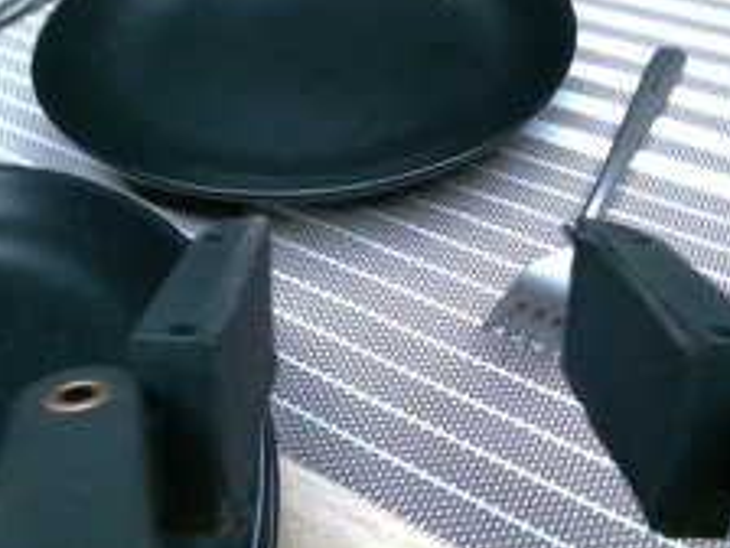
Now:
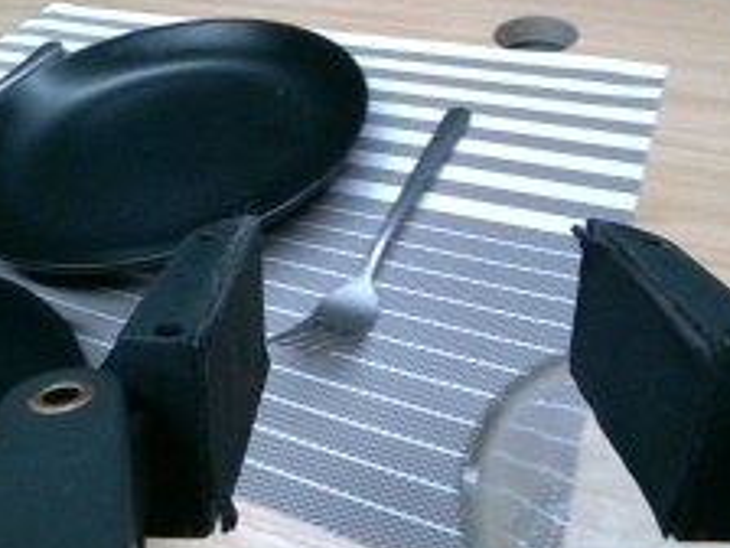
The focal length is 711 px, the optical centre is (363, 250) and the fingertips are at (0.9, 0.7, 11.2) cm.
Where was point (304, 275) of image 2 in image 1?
[494, 239]
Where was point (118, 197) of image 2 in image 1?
[251, 106]
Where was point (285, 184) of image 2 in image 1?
[461, 118]
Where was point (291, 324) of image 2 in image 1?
[485, 301]
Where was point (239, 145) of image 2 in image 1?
[400, 60]
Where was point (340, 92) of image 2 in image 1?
[528, 12]
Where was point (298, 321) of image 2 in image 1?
[493, 298]
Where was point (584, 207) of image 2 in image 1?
out of view
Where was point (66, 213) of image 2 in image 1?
[186, 119]
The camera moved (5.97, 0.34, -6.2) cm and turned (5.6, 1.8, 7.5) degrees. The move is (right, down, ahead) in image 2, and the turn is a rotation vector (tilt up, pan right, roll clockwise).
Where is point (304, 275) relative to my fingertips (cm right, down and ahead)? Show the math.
In image 1: (494, 239)
Lens distortion: small
Corrected for the turn = (494, 239) rotated by (-5.6, -1.8, -7.5) degrees = (473, 293)
Parallax in x = 473 - 304 = 169 px
Pixels from centre = 473 - 363 = 110 px
Depth = (focal length · move right - pixels from centre · move ahead) / parallax = (711 · 5.97 - 110 · (-6.2)) / 169 = (4244.67 - (-682)) / 169 = 4926.67 / 169 = 29.2 cm
Right of the camera = (x - centre x) · depth / focal length = (304 - 363) · 29.2 / 711 = -2.4 cm
Down from the camera = (y - centre y) · depth / focal length = (275 - 250) · 29.2 / 711 = 1.0 cm
From the fingertips = (right, down, depth) - fingertips = (-2.4, 1.0, 29.2) - (0.9, 0.7, 11.2) = (-3.3, 0.3, 18.0) cm
Between the fingers? no
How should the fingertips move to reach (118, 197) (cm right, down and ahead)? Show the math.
In image 1: (251, 106)
Lens distortion: small
Corrected for the turn = (251, 106) rotated by (-5.6, -1.8, -7.5) degrees = (217, 193)
Parallax in x = 217 - 118 = 99 px
Pixels from centre = 217 - 363 = -146 px
Depth = (focal length · move right - pixels from centre · move ahead) / parallax = (711 · 5.97 - (-146) · (-6.2)) / 99 = (4244.67 - 905.2) / 99 = 3339.47 / 99 = 33.7 cm
Right of the camera = (x - centre x) · depth / focal length = (118 - 363) · 33.7 / 711 = -11.6 cm
Down from the camera = (y - centre y) · depth / focal length = (197 - 250) · 33.7 / 711 = -2.5 cm
From the fingertips = (right, down, depth) - fingertips = (-11.6, -2.5, 33.7) - (0.9, 0.7, 11.2) = (-12.5, -3.2, 22.5) cm
Between the fingers? no
